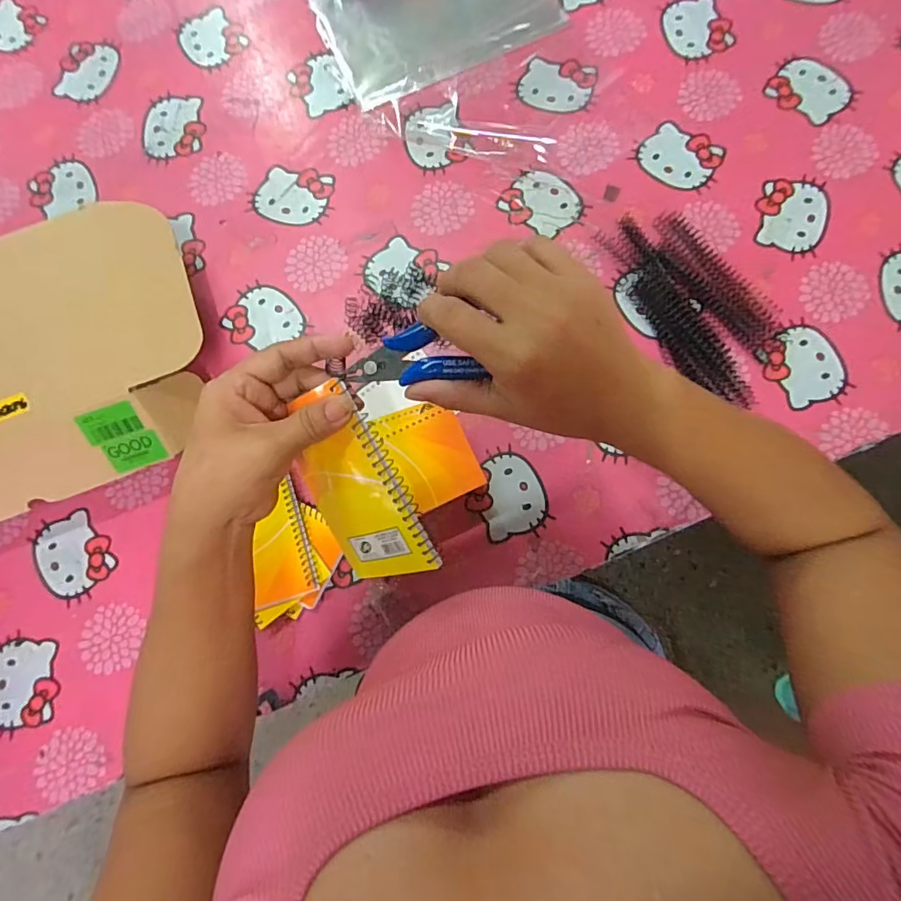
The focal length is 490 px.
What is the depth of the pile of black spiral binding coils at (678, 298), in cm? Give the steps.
Opposite edges: (599, 239), (752, 392)
True size ≈ 21.4 cm
Apparent size = √((752 − 599)² + (392 − 239)²) = 216 px
Distance = focal length × true size / apparent size = 490 × 21.4 / 216 = 48.5 cm
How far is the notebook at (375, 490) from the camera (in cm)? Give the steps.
Opposite edges: (303, 393), (405, 574)
True size ≈ 13.3 cm
Apparent size = √((405 − 303)² + (574 − 393)²) = 208 px
Distance = focal length × true size / apparent size = 490 × 13.3 / 208 = 31.3 cm
